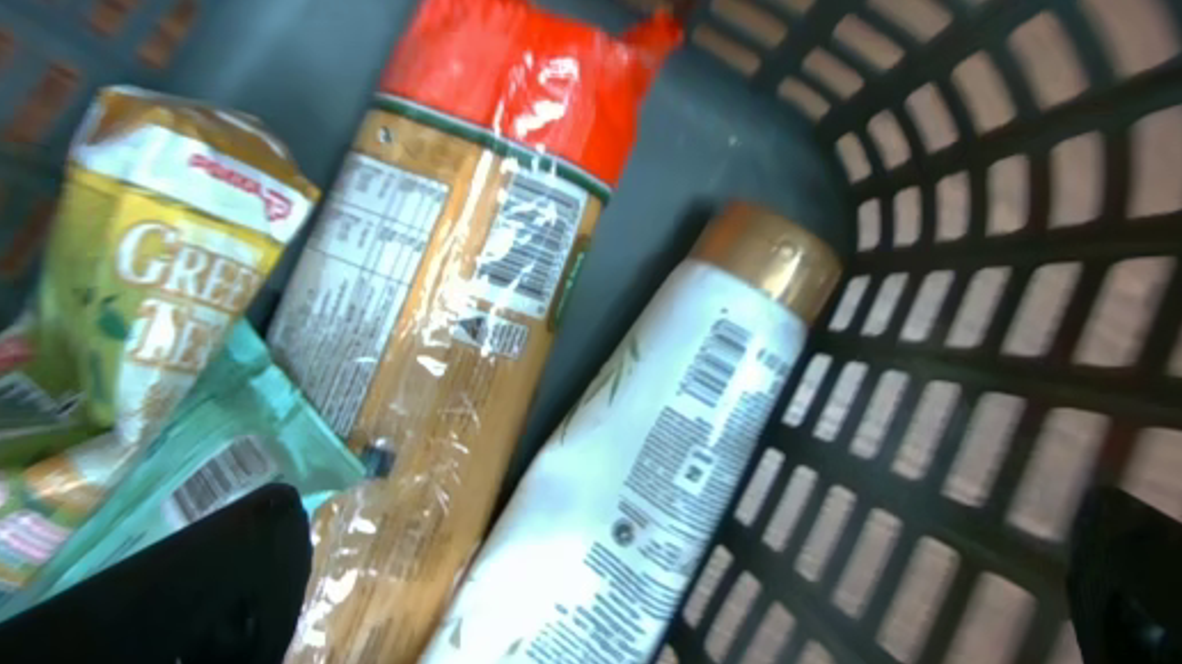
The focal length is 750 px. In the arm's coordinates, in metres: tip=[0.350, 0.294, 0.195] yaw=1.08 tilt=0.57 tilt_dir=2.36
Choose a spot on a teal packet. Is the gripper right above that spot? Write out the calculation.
Teal packet: at (243, 440)
Spot straight below the gripper: (591, 412)
Offset right in the image ≈ -0.097 m
Offset up in the image ≈ -0.007 m
Image right, in the arm's axes = (cos(yaw), sin(yaw)) = (cos(1.08), sin(1.08)) = (0.471, 0.882)
Image up, in the arm's axes = (-sin(yaw), cos(yaw)) = (-0.882, 0.471)
Move = offset right × image right + offset up × image up = -0.097 × (0.471, 0.882) + (-0.007) × (-0.882, 0.471) = (-0.040, -0.089) m
Target = tip + move = (0.350, 0.294) + (-0.040, -0.089) = (0.310, 0.205) m
Distance to move = √((-0.040)² + (-0.089)²) = 0.098 m
Lined up (within 0.02 m)? 0.098 ≥ 0.02, so no
